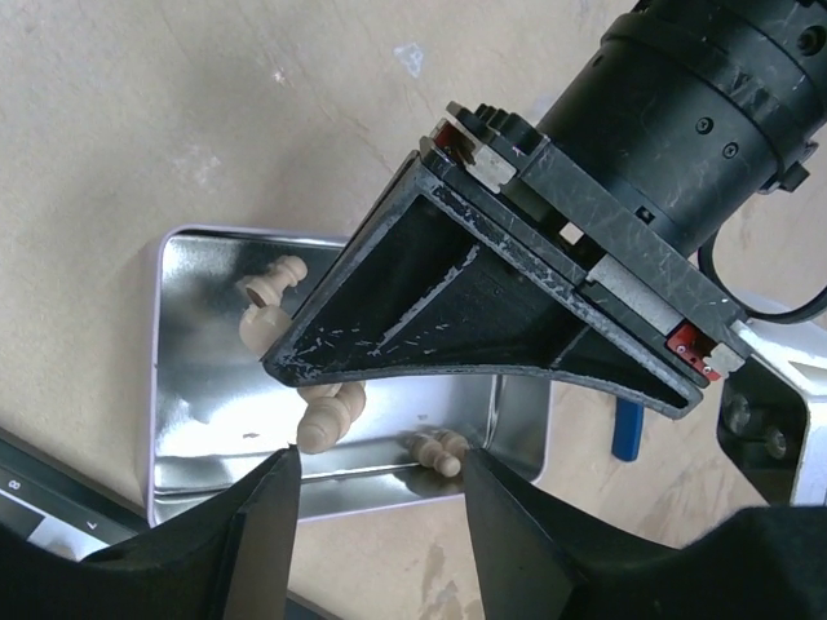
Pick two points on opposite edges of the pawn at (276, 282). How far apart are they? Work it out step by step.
Actual span ≈ 3.0 cm
Opposite edges: (250, 299), (306, 264)
Span in pixels = √((306 − 250)² + (299 − 264)²) = 66 px
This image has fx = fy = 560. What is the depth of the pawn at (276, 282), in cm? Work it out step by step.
Distance = focal length × actual span / span in pixels = 560 × 3.0 / 66 = 25.5 cm
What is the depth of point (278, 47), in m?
0.254
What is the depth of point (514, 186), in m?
0.133
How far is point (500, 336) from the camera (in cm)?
16.1
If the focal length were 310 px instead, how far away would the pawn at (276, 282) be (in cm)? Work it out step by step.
Distance = focal length × actual span / span in pixels = 310 × 3.0 / 66 = 14.1 cm
